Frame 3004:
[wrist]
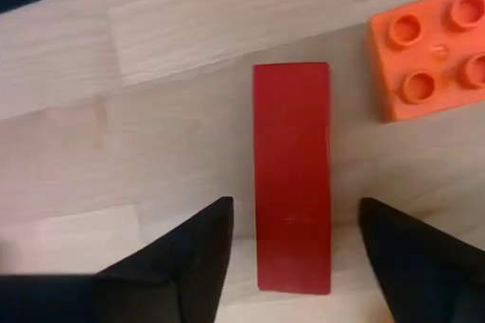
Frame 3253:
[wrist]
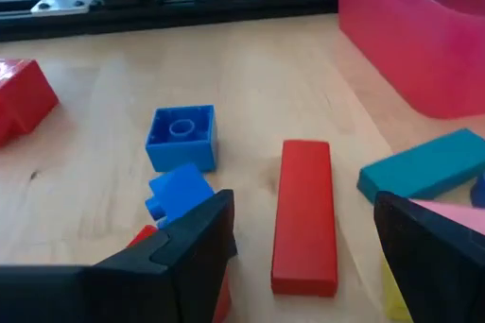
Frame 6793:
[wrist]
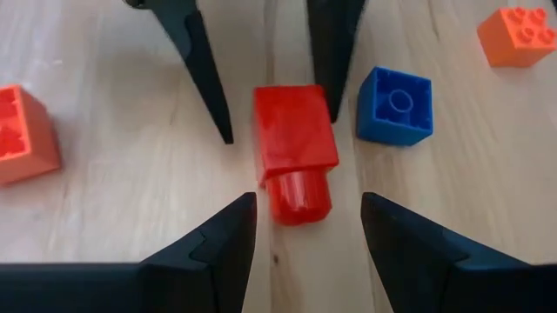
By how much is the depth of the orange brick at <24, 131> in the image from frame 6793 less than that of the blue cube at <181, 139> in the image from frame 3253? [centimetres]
4.9 centimeters

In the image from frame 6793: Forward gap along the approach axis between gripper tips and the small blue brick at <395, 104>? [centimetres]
5.2 centimeters

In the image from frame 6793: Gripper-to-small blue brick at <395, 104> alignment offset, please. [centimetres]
right by 5.0 centimeters, up by 3.2 centimeters

